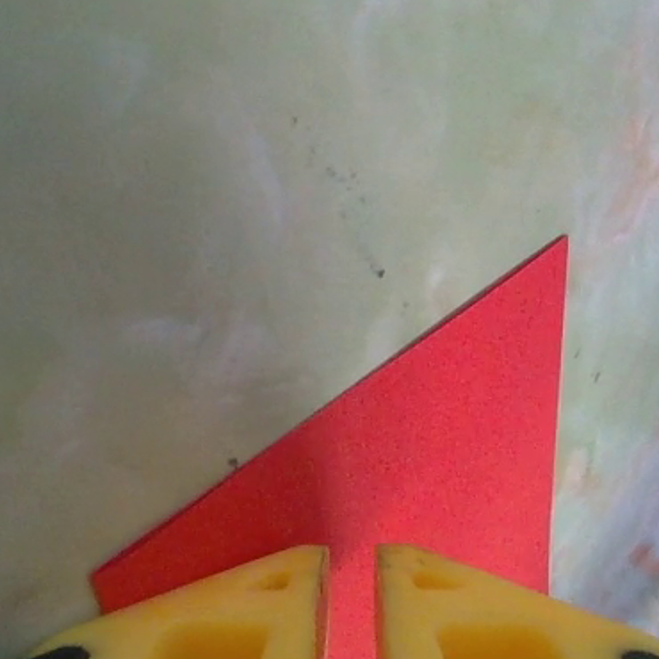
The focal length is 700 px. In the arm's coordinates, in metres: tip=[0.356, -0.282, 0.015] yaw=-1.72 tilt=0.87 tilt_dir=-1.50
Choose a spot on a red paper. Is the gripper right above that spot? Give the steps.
Red paper: pixel (431, 456)
Spot straight below the gripper: (336, 526)
Error right in the image ≈ 0.022 m
Error up in the image ≈ 0.001 m
Image right, in the arm's axes = (cos(yaw), sin(yaw)) = (cos(-1.72), sin(-1.72)) = (-0.149, -0.989)
Image up, in the arm's axes = (-sin(yaw), cos(yaw)) = (0.989, -0.149)
Move = error right × image right + error up × image up = 0.022 × (-0.149, -0.989) + 0.001 × (0.989, -0.149) = (-0.002, -0.022) m
Target = tip + move = (0.356, -0.282) + (-0.002, -0.022) = (0.354, -0.304) m
Distance to move = √((-0.002)² + (-0.022)²) = 0.022 m
Lined up (within 0.02 m)? 0.022 ≥ 0.02, so no
